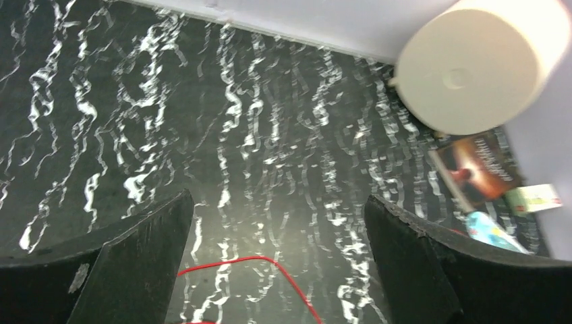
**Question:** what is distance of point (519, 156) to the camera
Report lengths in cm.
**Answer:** 73.4 centimeters

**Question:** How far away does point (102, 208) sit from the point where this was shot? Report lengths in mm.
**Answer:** 381 millimeters

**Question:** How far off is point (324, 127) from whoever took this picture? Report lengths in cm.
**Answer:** 55.6 centimeters

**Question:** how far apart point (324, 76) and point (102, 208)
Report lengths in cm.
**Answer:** 46.6 centimeters

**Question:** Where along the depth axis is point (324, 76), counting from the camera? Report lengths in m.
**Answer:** 0.609 meters

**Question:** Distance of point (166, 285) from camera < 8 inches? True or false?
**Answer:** true

